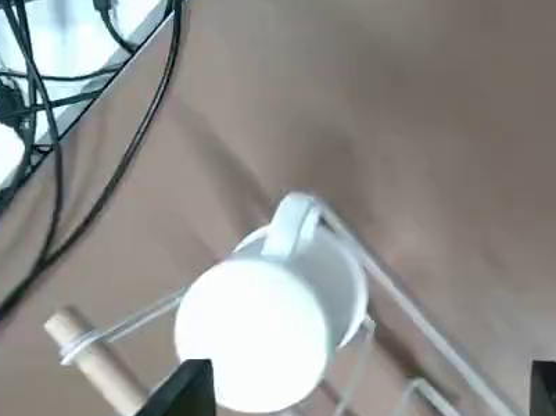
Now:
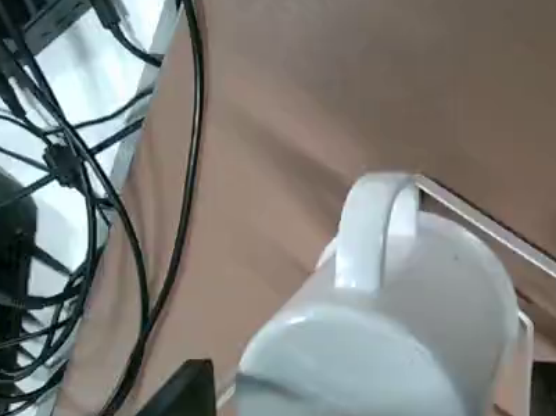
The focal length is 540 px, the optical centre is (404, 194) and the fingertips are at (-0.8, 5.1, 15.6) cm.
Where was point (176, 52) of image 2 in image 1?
[153, 48]
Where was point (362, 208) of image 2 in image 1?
[290, 209]
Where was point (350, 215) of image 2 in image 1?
[281, 212]
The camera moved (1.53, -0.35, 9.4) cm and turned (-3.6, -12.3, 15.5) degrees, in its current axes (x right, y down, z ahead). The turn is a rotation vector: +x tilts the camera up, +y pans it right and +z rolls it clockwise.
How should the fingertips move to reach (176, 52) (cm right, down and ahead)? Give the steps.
Same point in image 1: (153, 48)
Lens distortion: small
With the camera's turn undone = (153, 48) rotated by (3.6, 12.3, -15.5) degrees = (248, 78)
Shift in x = 248 - 176 = 72 px
Pixels from centre = 248 - 404 = -156 px
Depth = (focal length · move right - pixels from centre · move ahead) / shift = (540 · 1.53 - (-156) · 9.4) / 72 = (826.2 - (-1466.4)) / 72 = 2292.6 / 72 = 31.8 cm
Right of the camera ≈ -13.6 cm
Down from the camera ≈ -8.5 cm
From the fingertips = (right, down, depth) - fingertips = (-13.6, -8.5, 31.8) - (-0.8, 5.1, 15.6) = (-12.8, -13.6, 16.2) cm
Between the fingers? no
